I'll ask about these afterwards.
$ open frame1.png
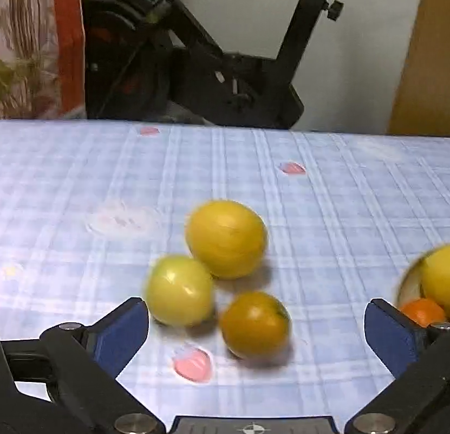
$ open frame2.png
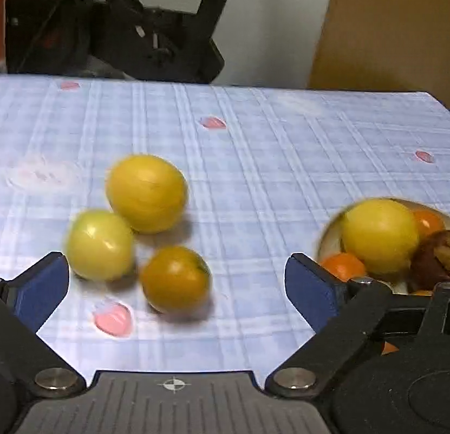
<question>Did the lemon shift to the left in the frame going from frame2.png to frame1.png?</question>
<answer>no</answer>
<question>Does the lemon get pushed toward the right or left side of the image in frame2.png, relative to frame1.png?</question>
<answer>left</answer>
